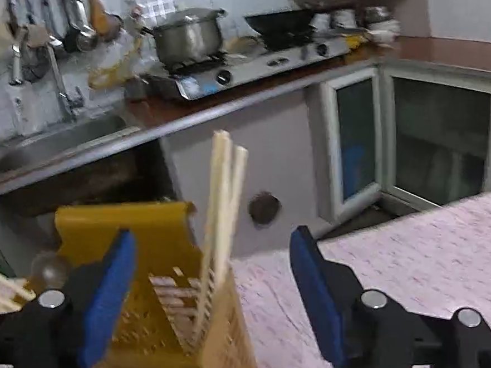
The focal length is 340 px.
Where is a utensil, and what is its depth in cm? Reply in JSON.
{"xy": [189, 37], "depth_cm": 111.1}
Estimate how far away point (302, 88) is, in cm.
120.4
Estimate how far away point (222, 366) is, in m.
0.159
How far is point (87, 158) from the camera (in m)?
0.858
